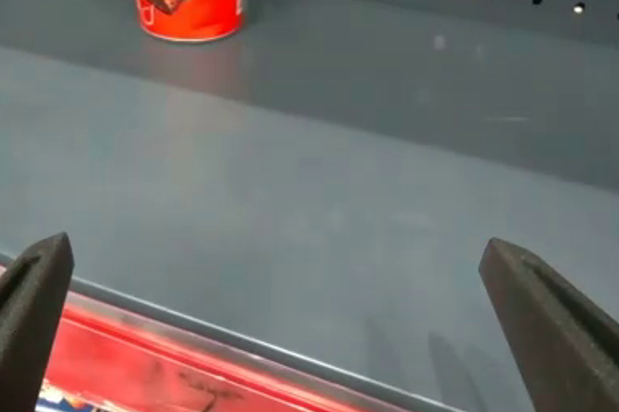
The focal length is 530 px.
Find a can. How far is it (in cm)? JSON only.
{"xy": [188, 5], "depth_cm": 29.5}
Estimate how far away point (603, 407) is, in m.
0.081
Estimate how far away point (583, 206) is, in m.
0.213
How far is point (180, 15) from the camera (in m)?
0.299
